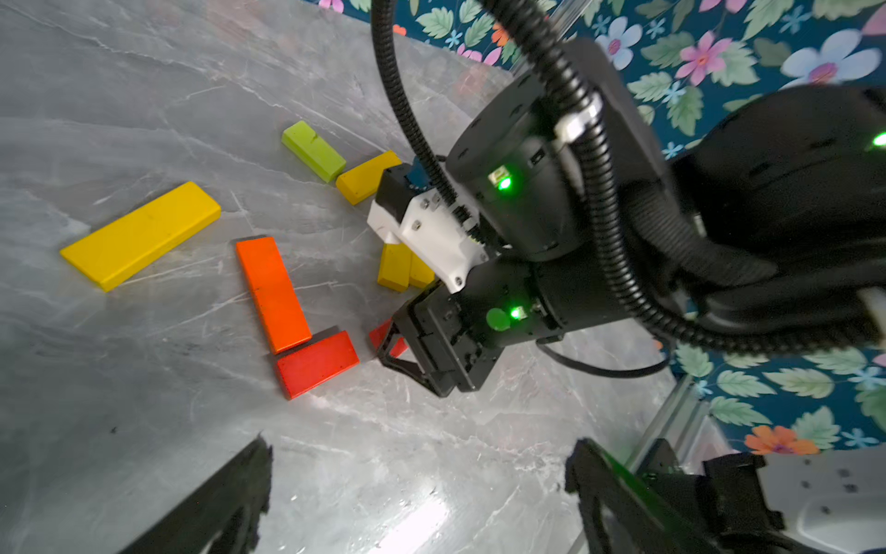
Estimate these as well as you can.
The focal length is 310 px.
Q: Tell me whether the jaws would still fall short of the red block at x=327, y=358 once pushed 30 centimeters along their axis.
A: Nope.
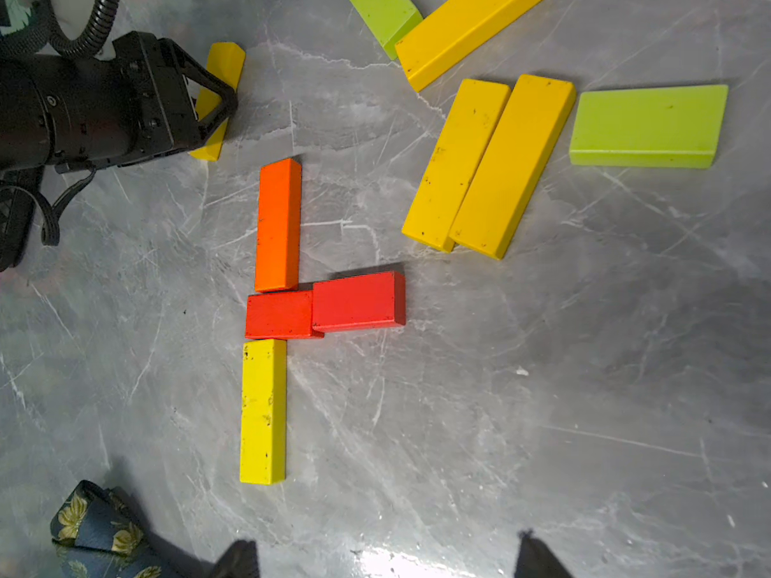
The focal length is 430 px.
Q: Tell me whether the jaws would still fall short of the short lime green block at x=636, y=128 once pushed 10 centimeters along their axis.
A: Yep.
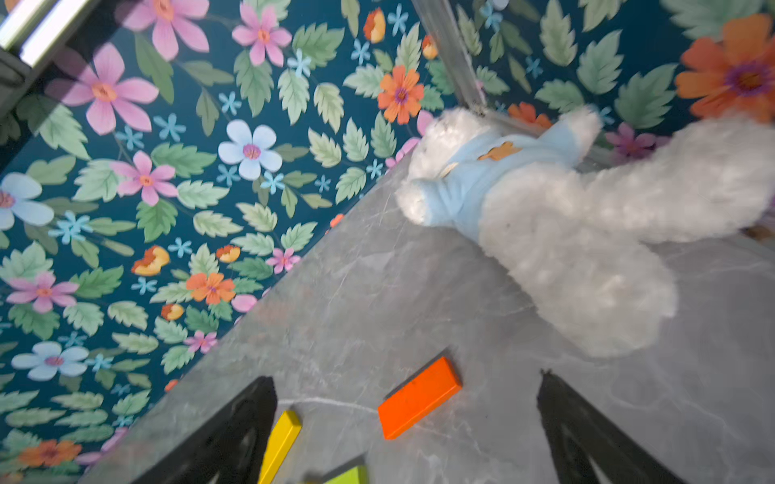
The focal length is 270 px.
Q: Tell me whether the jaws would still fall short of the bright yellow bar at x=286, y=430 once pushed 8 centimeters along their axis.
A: Yep.
